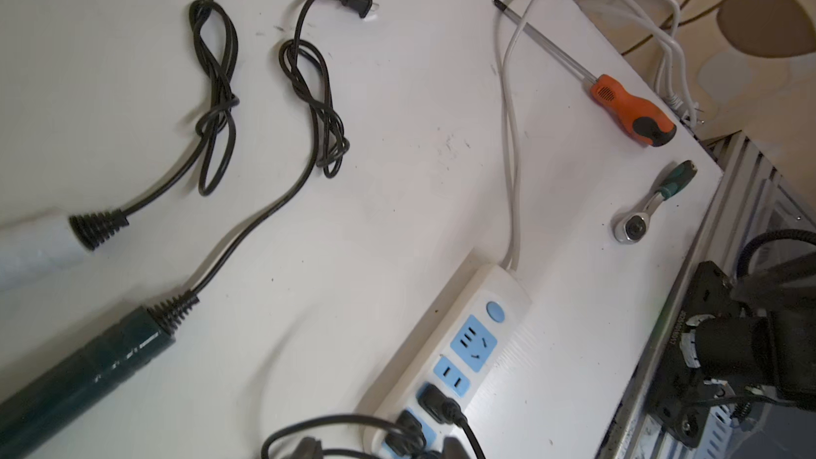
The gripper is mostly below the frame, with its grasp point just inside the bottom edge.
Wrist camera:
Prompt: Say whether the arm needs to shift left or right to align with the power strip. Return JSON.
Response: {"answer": "right"}

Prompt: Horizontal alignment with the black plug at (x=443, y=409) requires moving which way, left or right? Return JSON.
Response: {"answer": "right"}

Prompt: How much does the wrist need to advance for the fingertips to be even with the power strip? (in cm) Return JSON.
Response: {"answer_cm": 14.5}

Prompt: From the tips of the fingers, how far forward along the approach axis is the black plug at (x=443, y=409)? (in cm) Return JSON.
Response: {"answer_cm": 10.6}

